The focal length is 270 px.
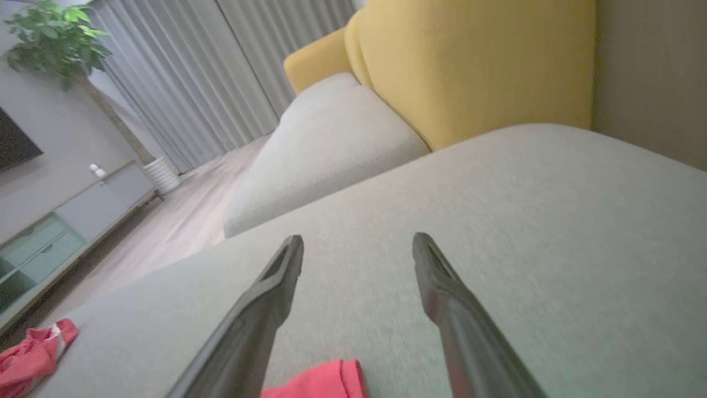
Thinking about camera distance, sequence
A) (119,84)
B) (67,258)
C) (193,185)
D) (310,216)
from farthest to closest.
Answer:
(119,84), (193,185), (67,258), (310,216)

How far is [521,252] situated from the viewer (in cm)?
21.8

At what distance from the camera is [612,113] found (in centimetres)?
49.1

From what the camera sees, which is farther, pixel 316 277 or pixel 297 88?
pixel 297 88

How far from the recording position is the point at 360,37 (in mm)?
1336

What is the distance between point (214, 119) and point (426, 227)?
13.193 ft

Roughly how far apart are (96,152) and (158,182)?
0.62 meters

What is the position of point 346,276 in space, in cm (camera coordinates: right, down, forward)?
(-0.7, 5.5, 26.7)

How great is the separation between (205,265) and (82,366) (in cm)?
18.8

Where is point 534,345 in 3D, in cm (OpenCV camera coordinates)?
(11.1, 7.7, 16.4)

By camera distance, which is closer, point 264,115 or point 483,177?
point 483,177

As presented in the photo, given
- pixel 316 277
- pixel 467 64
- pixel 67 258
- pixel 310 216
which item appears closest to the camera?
pixel 316 277

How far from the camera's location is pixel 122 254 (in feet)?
6.47

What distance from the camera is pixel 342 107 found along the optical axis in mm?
1070

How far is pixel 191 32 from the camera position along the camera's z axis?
3065mm

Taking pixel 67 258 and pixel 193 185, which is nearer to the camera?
pixel 67 258

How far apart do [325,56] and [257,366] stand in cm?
290.8

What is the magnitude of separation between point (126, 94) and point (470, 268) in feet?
15.03

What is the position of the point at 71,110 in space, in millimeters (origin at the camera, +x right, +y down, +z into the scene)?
(-2835, -1105, 2592)

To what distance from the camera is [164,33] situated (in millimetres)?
3041

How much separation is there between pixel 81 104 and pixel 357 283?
3990 mm

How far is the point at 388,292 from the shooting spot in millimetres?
235

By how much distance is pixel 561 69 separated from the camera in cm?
47.2
